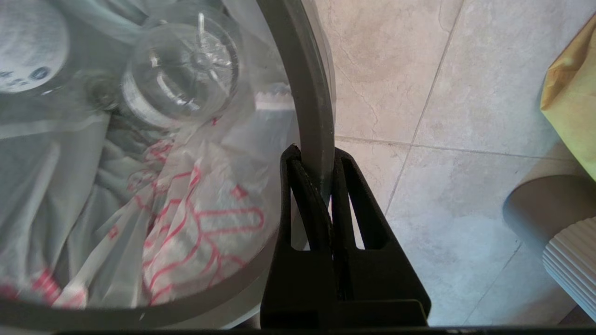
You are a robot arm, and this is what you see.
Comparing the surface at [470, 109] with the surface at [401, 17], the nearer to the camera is the surface at [401, 17].
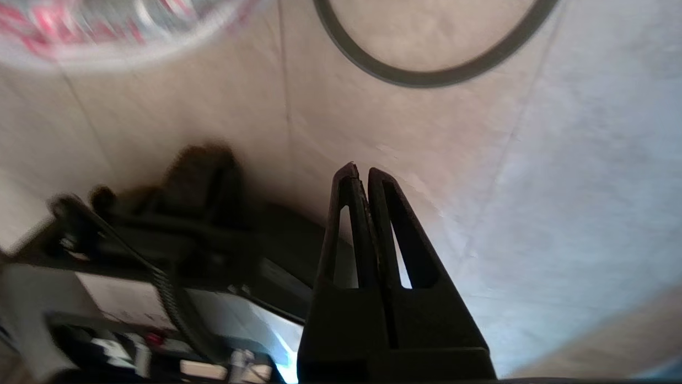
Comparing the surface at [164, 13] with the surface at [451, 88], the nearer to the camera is the surface at [164, 13].
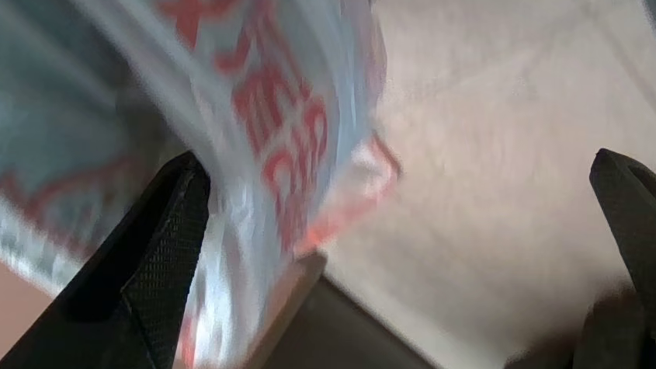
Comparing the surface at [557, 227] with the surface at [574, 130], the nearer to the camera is the surface at [574, 130].
